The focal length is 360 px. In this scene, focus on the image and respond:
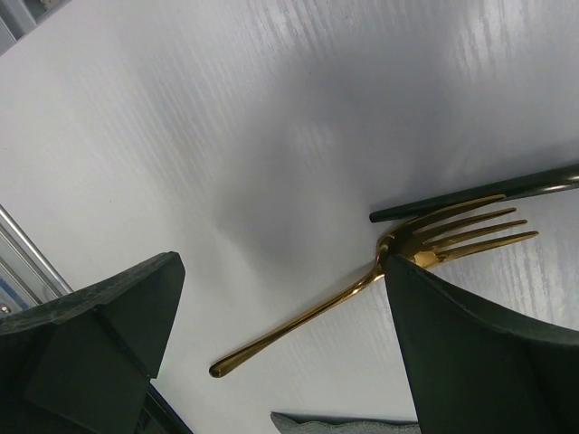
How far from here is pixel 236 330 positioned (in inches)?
8.37

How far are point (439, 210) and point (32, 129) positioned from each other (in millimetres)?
198

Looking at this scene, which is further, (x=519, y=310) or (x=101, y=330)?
(x=519, y=310)

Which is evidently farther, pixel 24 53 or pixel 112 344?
pixel 24 53

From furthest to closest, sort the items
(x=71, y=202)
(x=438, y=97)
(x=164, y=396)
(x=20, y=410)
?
(x=164, y=396) > (x=71, y=202) > (x=438, y=97) > (x=20, y=410)

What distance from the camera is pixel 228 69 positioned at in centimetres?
13.1

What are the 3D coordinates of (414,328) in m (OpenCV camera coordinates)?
(0.039, 0.034, 0.112)

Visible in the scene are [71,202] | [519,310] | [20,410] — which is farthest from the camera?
[71,202]

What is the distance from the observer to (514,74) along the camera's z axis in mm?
106

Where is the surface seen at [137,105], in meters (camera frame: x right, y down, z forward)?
(-0.067, -0.050, 0.151)

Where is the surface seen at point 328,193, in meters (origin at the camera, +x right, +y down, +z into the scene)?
(0.015, -0.011, 0.145)

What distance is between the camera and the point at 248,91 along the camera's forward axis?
133 millimetres

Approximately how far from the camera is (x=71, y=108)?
0.163 m

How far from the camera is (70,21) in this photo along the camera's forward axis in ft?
0.461

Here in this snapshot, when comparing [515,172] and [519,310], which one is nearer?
[515,172]

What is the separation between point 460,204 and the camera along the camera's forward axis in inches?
5.08

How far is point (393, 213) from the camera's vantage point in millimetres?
140

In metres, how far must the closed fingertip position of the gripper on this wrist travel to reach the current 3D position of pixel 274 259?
0.025

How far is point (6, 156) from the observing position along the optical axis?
0.195 metres

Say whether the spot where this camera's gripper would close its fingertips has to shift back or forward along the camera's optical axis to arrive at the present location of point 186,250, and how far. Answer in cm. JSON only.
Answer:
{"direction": "forward", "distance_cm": 3.9}

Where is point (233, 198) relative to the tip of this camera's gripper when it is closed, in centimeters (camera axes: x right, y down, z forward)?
(-2.3, -2.6, 1.2)

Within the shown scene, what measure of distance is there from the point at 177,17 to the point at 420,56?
8.6cm

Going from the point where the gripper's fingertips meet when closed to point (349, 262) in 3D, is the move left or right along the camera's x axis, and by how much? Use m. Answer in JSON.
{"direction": "right", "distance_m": 0.030}

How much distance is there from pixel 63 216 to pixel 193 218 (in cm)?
9.1

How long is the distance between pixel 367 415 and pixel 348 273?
0.368 ft

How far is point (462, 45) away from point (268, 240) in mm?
108
